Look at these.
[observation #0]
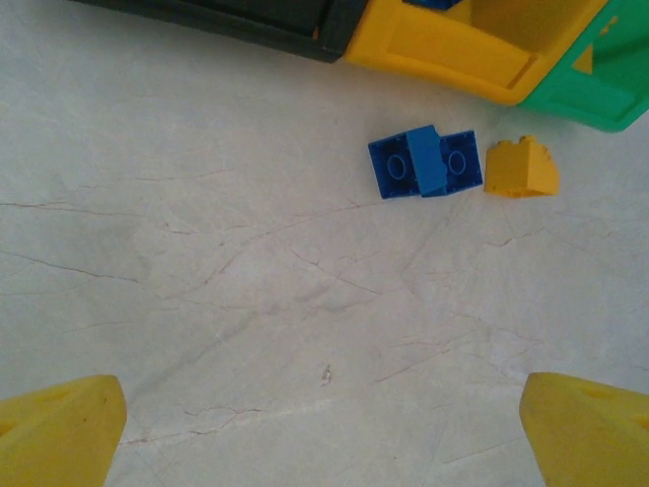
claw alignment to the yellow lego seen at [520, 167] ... 4.9 in to the right; 0.3 in up
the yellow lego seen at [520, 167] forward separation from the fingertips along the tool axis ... 6.7 in
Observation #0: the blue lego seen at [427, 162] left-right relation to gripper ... right
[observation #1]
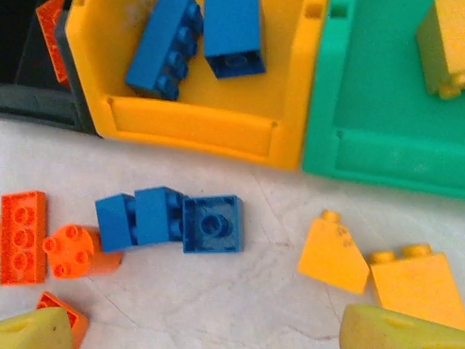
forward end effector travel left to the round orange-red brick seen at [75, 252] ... 4.0 in
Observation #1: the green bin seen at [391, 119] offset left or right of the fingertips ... 4.1 in to the right
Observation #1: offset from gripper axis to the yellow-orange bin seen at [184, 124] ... 0.4 in to the left; 0.6 in up
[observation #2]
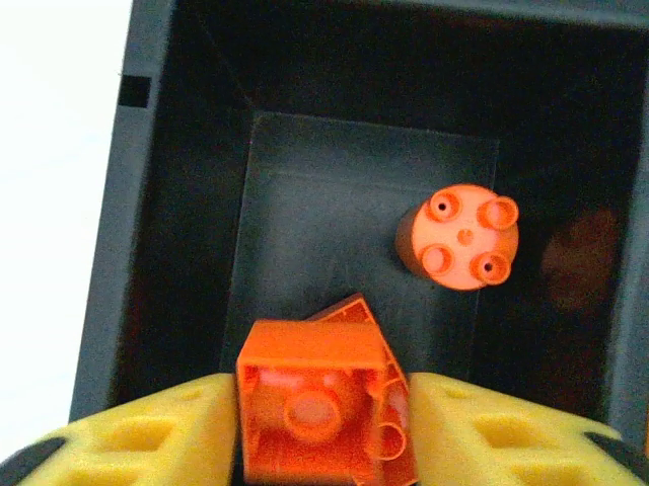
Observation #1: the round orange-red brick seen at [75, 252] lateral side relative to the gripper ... left
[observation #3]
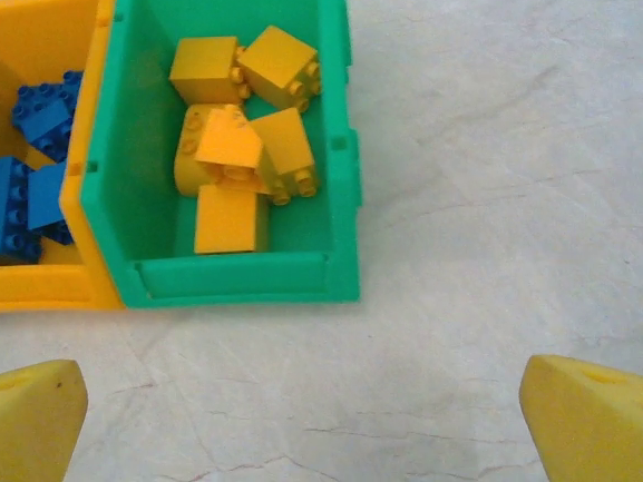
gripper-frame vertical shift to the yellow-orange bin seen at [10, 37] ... 2.1 in up
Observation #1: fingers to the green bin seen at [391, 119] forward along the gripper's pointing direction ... 5.2 in
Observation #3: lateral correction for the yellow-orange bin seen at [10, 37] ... left
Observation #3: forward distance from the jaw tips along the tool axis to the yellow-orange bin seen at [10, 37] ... 8.9 in
